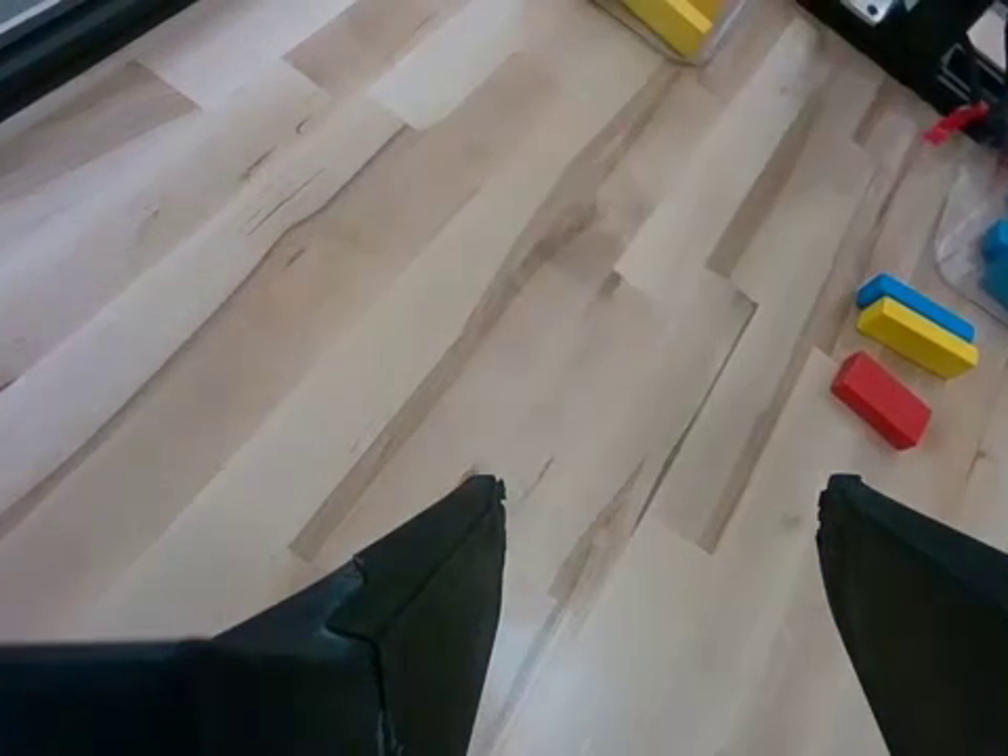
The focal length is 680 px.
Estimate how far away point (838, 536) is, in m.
0.10
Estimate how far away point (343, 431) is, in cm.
32.0
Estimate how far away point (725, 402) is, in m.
0.40
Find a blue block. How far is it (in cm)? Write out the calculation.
Pixel: (912, 299)
Opposite edges: (860, 287), (967, 319)
Span in the image = √((967 - 860)² + (319 - 287)²) = 112 px
Actual span ≈ 7.4 cm
Distance from the camera = focal length × actual span / span in the image = 680 × 7.4 / 112 = 44.9 cm
